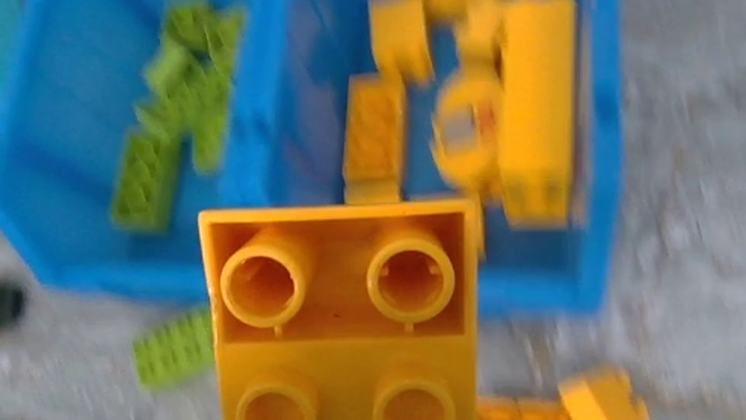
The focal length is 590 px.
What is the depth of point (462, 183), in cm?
31.2
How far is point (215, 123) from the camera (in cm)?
37.9
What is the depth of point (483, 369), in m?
0.32
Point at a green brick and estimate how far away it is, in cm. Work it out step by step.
Pixel: (174, 351)
Edges: (165, 324), (188, 378)
Size in pixels = √((188 − 165)² + (378 − 324)²) = 59 px
Physical size ≈ 3.6 cm
Depth = focal length × physical size / size in pixels = 590 × 3.6 / 59 = 36.0 cm
